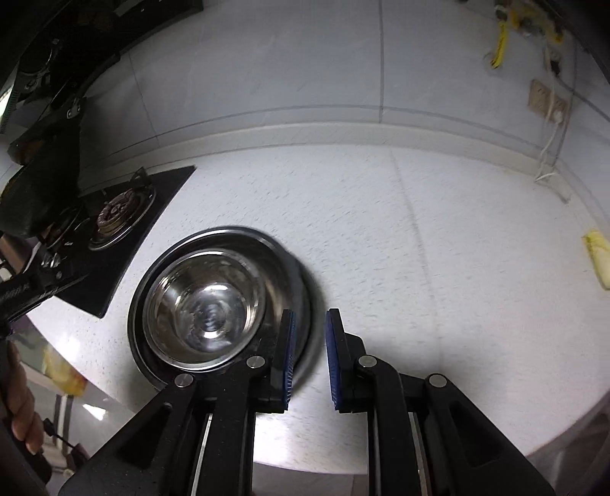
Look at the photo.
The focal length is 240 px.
Between pixel <363, 293> and pixel <426, 71>, the one more in the foreground is pixel <363, 293>.
Measured in 3D, the distance from pixel <363, 293> to pixel <426, 71> is 47 cm.
The distance from the camera to pixel <458, 165> minus the distance to pixel <201, 300> comes out to 17 cm.
Comparing pixel <340, 229> and pixel <336, 412>, the more distant object is pixel <340, 229>.
